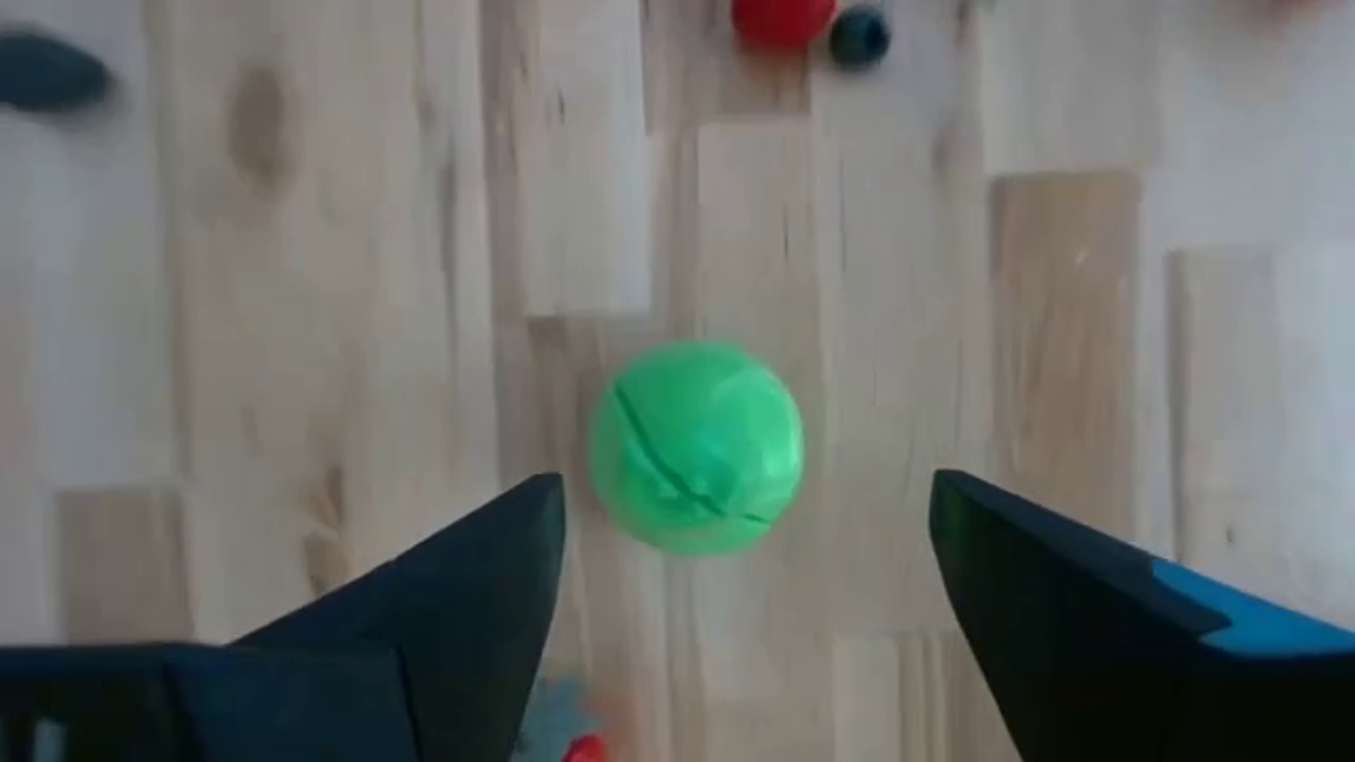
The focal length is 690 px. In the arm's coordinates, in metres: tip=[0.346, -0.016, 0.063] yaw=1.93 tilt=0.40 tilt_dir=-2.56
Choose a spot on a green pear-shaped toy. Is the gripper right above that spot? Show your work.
Green pear-shaped toy: at (697, 449)
Where the gripper would land: (755, 483)
Error right in the image ≈ -0.010 m
Error up in the image ≈ 0.007 m
Image right, in the arm's axes = (cos(yaw), sin(yaw)) = (cos(1.93), sin(1.93)) = (-0.352, 0.936)
Image up, in the arm's axes = (-sin(yaw), cos(yaw)) = (-0.936, -0.352)
Move = error right × image right + error up × image up = -0.010 × (-0.352, 0.936) + 0.007 × (-0.936, -0.352) = (-0.003, -0.012) m
Target = tip + move = (0.346, -0.016) + (-0.003, -0.012) = (0.343, -0.028) m
Length of the move = √((-0.003)² + (-0.012)²) = 0.012 m
Lined up (within 0.02 m)? 0.012 < 0.02, so yes
